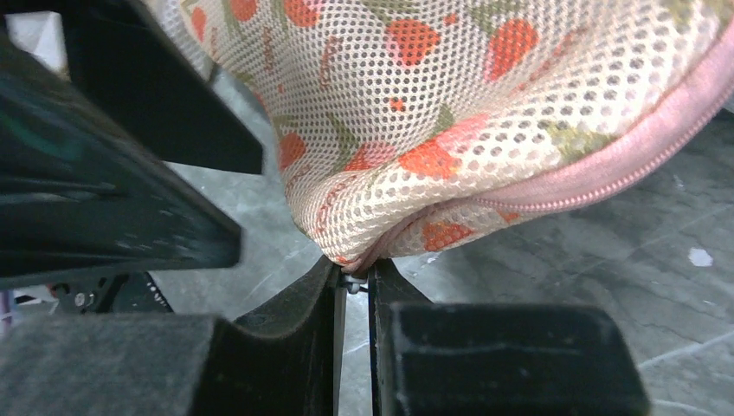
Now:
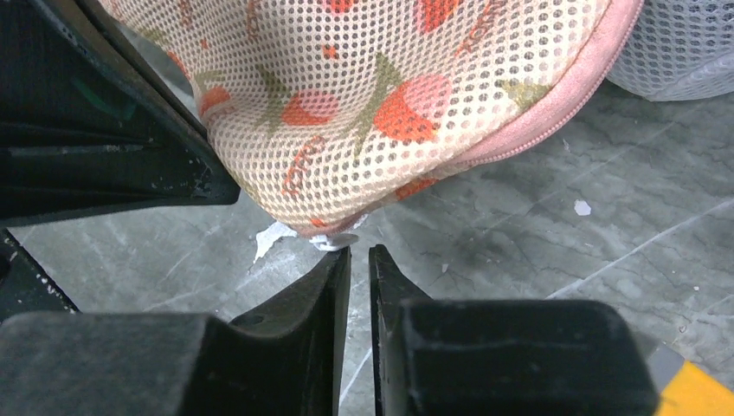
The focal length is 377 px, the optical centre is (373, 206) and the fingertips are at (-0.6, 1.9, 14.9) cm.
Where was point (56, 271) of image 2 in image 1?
[162, 281]
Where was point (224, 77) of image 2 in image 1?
[297, 123]
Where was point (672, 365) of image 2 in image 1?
out of view
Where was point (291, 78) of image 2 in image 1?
[359, 128]
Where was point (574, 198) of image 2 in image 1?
[689, 244]
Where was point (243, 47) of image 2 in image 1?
[314, 94]
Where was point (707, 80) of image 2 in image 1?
out of view
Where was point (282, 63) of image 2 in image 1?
[351, 114]
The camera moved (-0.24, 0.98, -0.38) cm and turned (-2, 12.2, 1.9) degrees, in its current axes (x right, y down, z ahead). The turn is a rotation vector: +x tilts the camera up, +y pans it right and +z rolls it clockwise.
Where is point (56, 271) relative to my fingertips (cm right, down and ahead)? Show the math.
In image 1: (162, 281)
Lens distortion: small
Without the rotation = (162, 281) rotated by (2, -12.2, -1.9) degrees = (45, 288)
Shift in y = 288 - 271 = 17 px
Pixels from centre = 288 - 206 = 82 px
Depth = (focal length × move down - pixels from centre × move ahead) / shift = (377 × 0.98 - 82 × (-0.38)) / 17 = (369.46 - (-31.16)) / 17 = 400.62 / 17 = 23.6 cm
Right of the camera ≈ -20.2 cm
Down from the camera ≈ 4.1 cm
From the fingertips = (right, down, depth) - fingertips = (-20.2, 4.1, 23.6) - (-0.6, 1.9, 14.9) = (-19.6, 2.2, 8.7) cm
Between the fingers? no
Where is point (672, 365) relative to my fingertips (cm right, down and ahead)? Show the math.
In image 1: out of view, so can't triangulate
Depth by eye ≈ 14.0 cm
Right of the camera ≈ 11.3 cm
Down from the camera ≈ 6.0 cm
From the fingertips = (right, down, depth) - fingertips = (11.3, 6.0, 14.0) - (-0.6, 1.9, 14.9) = (11.9, 4.1, -0.9) cm
Between the fingers? no
